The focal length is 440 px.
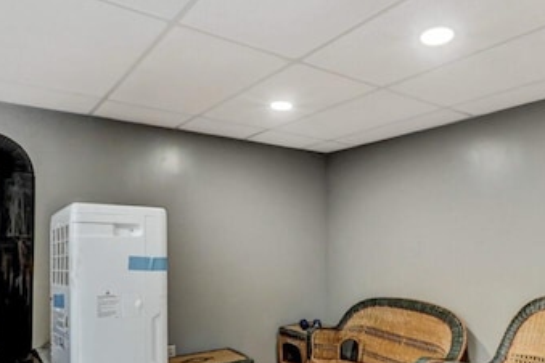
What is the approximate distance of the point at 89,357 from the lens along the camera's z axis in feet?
4.88

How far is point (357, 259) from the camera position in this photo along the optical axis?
162 inches

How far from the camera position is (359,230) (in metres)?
4.14

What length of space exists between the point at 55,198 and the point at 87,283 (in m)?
1.91

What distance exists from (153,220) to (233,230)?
2.33 m

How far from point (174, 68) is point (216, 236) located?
1.83m

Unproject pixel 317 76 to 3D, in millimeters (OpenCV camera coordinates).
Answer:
(253, -557, 2397)

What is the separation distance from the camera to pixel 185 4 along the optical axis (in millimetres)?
1741

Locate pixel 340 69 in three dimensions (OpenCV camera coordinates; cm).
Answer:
(36, -57, 230)

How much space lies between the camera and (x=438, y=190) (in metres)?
3.39

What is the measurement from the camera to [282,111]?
3090 mm

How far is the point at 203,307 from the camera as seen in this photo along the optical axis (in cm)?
371

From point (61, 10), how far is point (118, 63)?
0.52m

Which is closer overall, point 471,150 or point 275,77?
point 275,77

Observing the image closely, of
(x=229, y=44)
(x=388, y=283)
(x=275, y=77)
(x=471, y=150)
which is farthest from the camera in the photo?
(x=388, y=283)

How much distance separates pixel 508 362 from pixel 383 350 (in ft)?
3.64

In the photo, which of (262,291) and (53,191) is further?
(262,291)

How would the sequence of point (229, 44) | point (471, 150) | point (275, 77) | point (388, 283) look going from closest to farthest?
point (229, 44), point (275, 77), point (471, 150), point (388, 283)

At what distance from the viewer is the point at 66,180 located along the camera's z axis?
3258mm

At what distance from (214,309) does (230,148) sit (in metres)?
1.43

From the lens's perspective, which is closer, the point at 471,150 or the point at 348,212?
the point at 471,150

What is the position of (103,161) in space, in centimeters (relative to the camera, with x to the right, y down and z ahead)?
(-124, -13, 341)

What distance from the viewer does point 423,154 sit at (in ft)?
11.7
